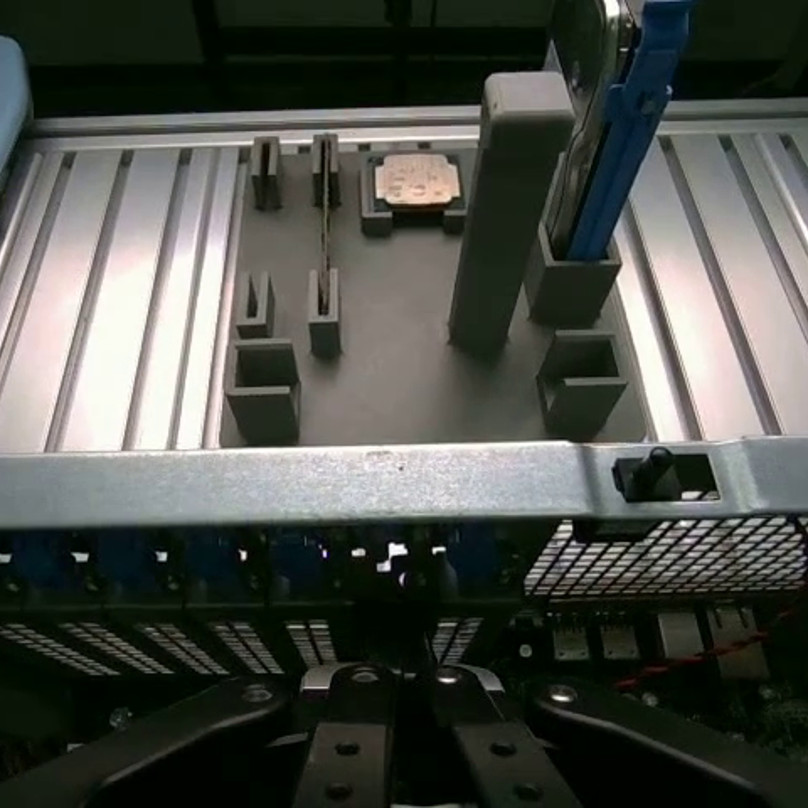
Test: the grey plastic parts holder at (527, 113) width greater than 4.5 cm? (Y/N) Answer: N
Depth reading at the square silver processor chip? Answer: Approx. 39.7 cm
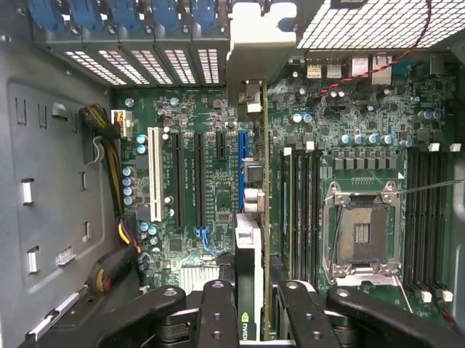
Test: the CPU socket width greater than 13 cm? (Y/N) Answer: N
Depth reading at the motherboard at (352, 145)? Answer: Approx. 27.4 cm
